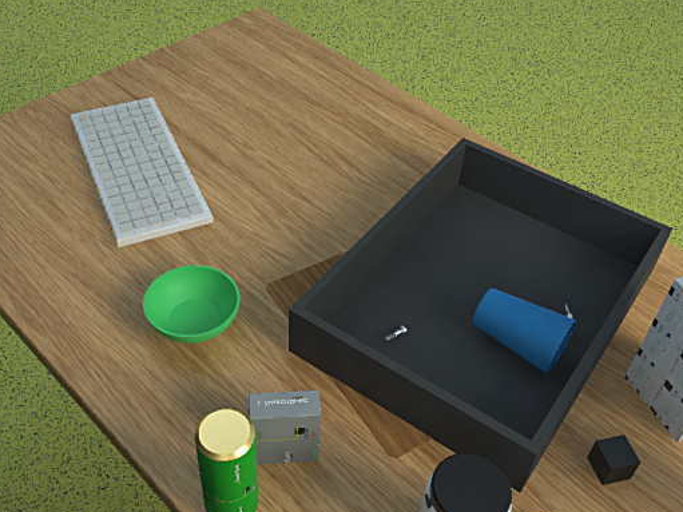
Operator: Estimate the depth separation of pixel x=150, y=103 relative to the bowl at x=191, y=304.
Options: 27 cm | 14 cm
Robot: 27 cm
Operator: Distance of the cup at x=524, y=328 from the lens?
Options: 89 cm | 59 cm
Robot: 89 cm
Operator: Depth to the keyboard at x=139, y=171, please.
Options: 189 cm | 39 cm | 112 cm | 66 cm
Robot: 112 cm
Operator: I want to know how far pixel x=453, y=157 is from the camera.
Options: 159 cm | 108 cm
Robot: 108 cm
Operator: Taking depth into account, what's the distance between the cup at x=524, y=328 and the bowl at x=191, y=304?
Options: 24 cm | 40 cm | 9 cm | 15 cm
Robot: 40 cm
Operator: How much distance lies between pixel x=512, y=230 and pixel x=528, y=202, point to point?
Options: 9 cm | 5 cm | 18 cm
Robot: 5 cm
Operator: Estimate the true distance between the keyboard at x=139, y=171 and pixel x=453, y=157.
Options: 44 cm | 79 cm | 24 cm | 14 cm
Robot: 44 cm
